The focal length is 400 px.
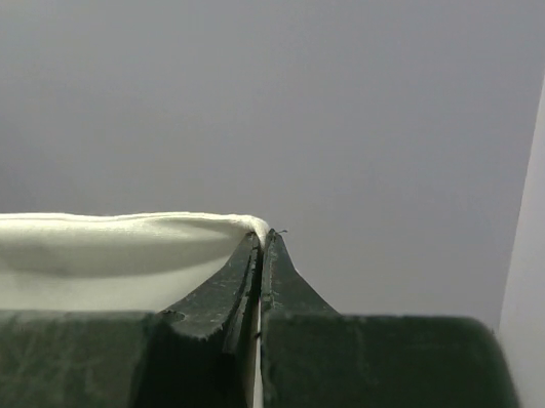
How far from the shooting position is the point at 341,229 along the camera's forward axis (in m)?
0.790

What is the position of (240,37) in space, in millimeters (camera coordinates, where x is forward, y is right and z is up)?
(671, -54, 281)

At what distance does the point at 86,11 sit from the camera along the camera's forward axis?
70.0 cm

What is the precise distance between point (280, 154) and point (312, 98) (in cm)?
11.8

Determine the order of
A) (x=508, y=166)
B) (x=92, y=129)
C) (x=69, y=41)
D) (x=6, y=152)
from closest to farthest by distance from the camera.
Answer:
1. (x=508, y=166)
2. (x=69, y=41)
3. (x=92, y=129)
4. (x=6, y=152)

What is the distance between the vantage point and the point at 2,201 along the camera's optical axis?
3.021ft

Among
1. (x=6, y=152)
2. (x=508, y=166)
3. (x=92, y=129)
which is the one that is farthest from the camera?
(x=6, y=152)

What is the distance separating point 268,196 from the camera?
2.589 ft

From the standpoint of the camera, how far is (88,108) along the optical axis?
0.780 m

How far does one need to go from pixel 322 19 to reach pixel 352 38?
56 millimetres

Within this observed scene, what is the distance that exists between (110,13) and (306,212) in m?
0.503

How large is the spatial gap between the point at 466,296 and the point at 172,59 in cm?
72.3

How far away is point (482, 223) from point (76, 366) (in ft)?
2.649

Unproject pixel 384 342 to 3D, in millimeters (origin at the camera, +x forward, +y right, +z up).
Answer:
(33, 9, -11)

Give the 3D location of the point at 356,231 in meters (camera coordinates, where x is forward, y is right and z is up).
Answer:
(0.786, 0.164, -0.053)

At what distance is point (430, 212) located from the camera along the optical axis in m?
0.742

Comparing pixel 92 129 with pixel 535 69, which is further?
pixel 92 129

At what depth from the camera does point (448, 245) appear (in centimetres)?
76.3

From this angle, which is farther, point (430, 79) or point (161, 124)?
point (161, 124)

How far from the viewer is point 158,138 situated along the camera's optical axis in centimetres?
78.0

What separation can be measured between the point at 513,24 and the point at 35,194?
97.2 cm

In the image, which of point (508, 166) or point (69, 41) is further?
point (69, 41)

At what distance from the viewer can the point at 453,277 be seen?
0.790 meters
